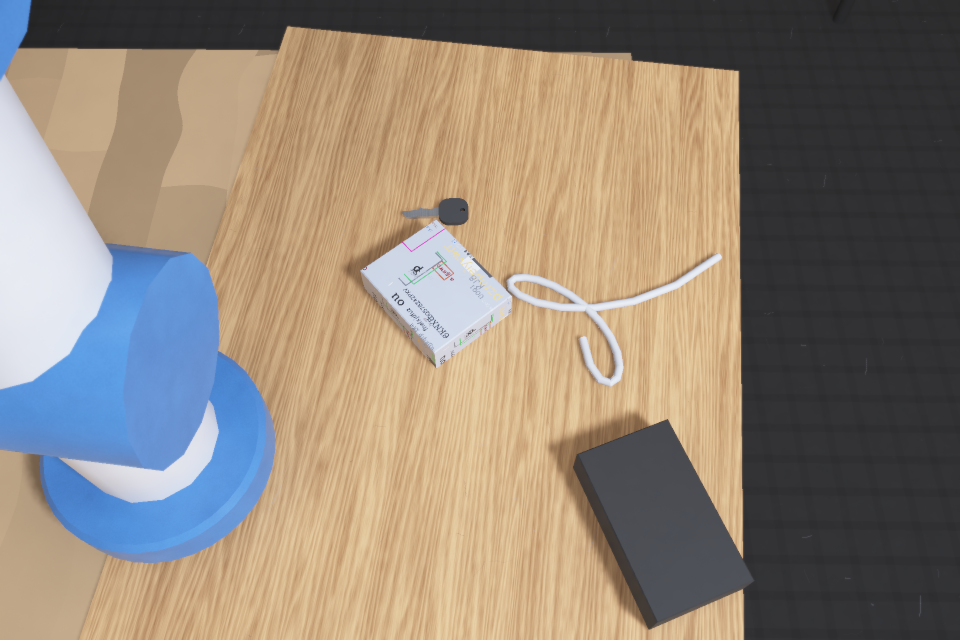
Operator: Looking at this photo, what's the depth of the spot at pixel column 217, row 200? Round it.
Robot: 26 in
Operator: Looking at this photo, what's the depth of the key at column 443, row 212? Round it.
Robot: 26 in
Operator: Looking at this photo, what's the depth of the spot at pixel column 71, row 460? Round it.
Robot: 18 in
